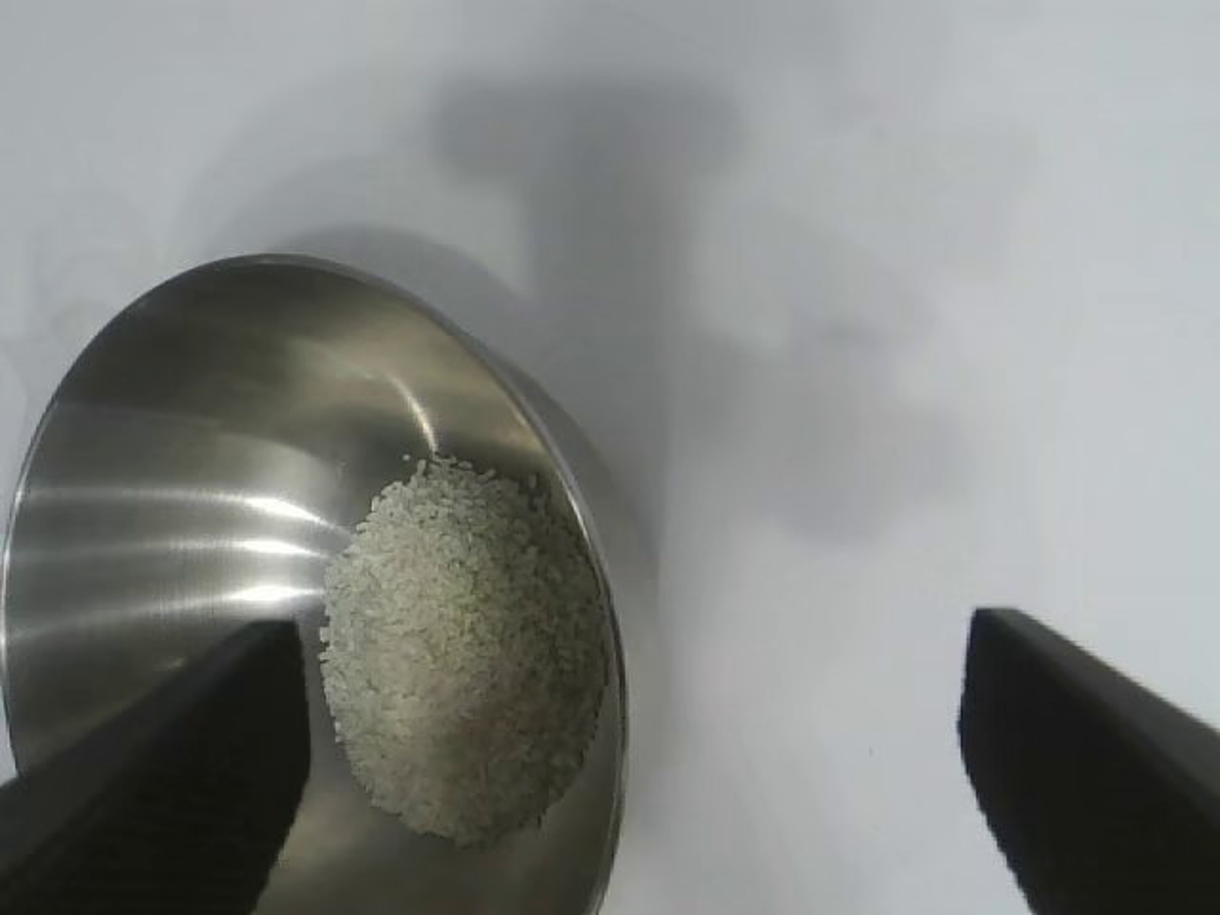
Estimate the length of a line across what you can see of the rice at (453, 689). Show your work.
True size ~ 11.2 cm
Endpoints: (425, 834), (497, 473)
Size in the image = sqrt((497 - 425)**2 + (834 - 473)**2) = 368 px
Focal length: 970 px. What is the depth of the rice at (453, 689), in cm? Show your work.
Depth = focal length * true size / size in the image = 970 * 11.2 / 368 = 29.5 cm
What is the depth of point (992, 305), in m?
0.254
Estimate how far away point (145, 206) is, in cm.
36.7
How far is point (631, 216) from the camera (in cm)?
29.3
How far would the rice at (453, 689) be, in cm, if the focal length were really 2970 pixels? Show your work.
Depth = focal length * true size / size in the image = 2970 * 11.2 / 368 = 90.4 cm
